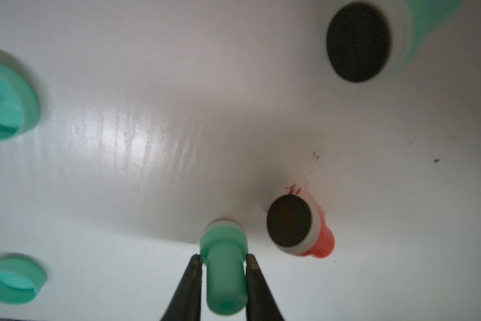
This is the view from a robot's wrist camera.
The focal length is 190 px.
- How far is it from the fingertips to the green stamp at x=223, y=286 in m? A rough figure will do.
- Roughly 0.02 meters.
